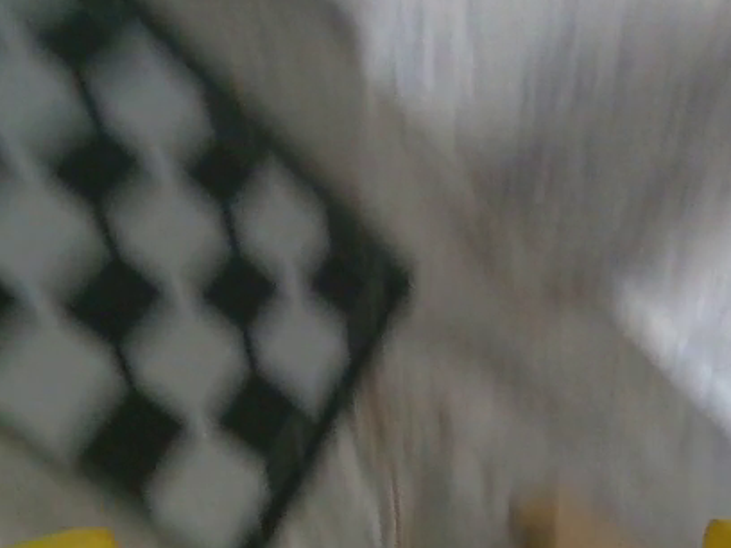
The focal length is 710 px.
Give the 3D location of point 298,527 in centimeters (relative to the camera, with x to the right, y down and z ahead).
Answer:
(-3.4, 13.1, 35.9)

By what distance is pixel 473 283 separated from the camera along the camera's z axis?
47.6 centimetres

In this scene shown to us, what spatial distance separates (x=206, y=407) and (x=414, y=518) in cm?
16.5

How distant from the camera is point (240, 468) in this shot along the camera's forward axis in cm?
30.4

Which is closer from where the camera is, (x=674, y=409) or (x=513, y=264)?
(x=513, y=264)

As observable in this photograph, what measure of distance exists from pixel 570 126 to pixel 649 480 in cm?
29.9

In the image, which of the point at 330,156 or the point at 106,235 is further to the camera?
the point at 330,156

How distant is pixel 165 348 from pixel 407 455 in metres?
0.175

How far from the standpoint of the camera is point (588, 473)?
506 mm

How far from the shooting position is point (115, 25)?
31.4 centimetres

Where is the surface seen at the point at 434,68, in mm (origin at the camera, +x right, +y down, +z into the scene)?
(44, -129, 448)

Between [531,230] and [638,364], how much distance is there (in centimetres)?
15.7

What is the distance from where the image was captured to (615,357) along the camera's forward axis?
0.557 meters

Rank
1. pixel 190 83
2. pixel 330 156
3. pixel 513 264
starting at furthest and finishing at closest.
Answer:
1. pixel 513 264
2. pixel 330 156
3. pixel 190 83

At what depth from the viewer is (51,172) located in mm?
284

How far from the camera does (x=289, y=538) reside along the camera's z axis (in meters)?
0.355

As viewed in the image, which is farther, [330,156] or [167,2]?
[330,156]

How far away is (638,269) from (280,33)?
312 millimetres

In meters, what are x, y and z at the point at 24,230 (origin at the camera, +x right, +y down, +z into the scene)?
(-0.130, -0.017, 0.273)

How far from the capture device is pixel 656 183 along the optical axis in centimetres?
45.4

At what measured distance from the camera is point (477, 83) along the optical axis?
444 mm

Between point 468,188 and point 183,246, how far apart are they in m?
0.242

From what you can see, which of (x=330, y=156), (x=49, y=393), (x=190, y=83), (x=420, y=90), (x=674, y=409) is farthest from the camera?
(x=674, y=409)
